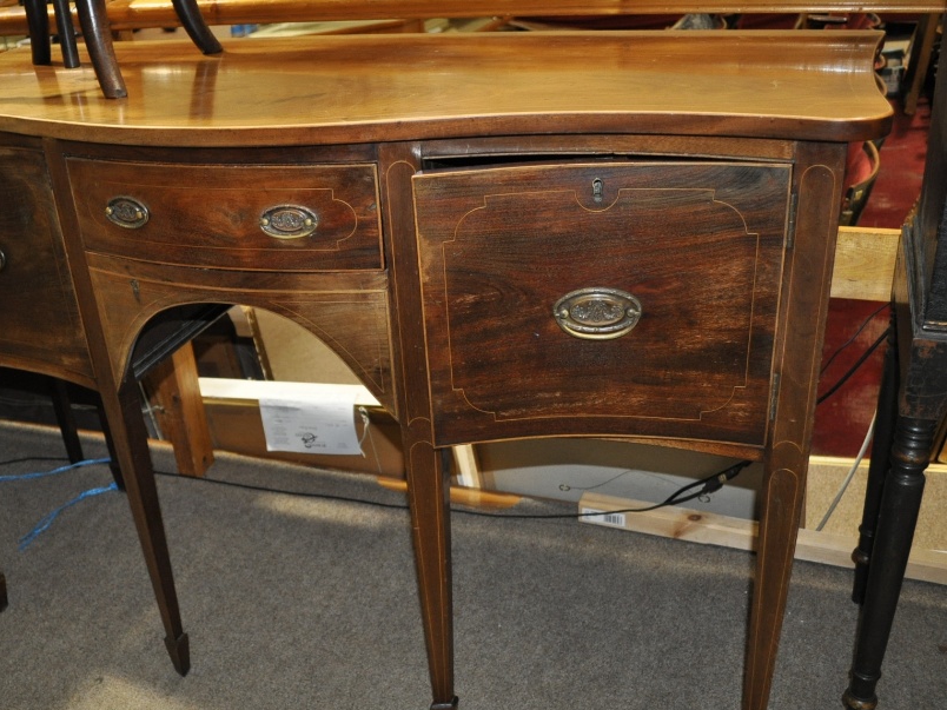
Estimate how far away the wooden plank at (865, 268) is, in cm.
136.2
